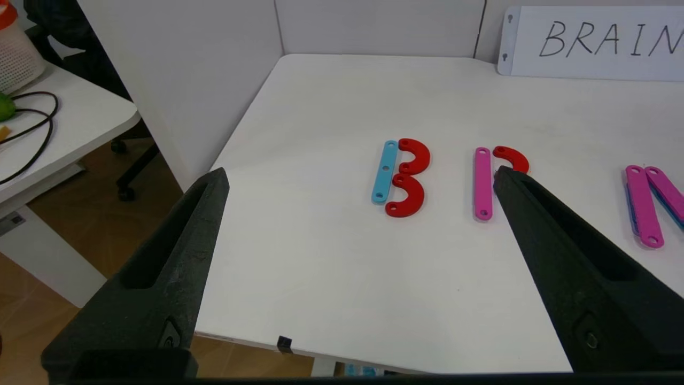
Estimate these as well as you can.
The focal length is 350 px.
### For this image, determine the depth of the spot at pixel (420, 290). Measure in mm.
358 millimeters

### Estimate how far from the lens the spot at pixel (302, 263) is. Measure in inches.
15.4 inches

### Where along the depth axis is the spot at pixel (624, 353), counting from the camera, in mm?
68 millimeters

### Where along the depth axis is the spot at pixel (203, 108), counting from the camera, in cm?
50.6 centimeters

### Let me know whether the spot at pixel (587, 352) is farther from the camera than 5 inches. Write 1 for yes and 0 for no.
0

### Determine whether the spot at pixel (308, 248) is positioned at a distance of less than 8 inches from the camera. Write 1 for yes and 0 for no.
0

